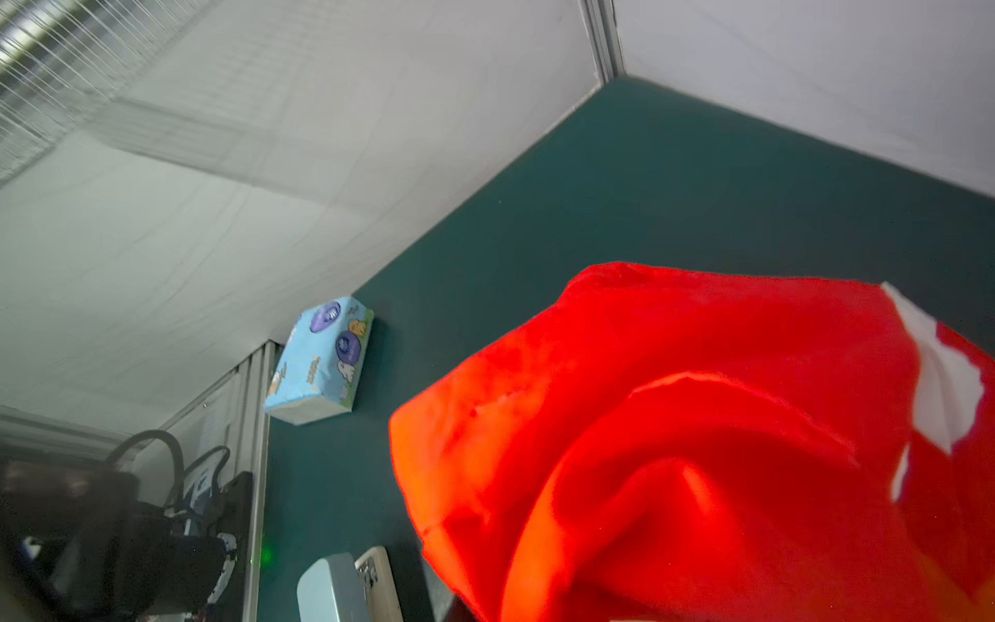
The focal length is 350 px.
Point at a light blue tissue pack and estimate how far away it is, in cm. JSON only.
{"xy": [316, 379], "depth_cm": 40.5}
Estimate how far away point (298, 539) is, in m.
0.377
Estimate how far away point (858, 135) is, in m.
0.318
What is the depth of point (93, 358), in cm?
52.0
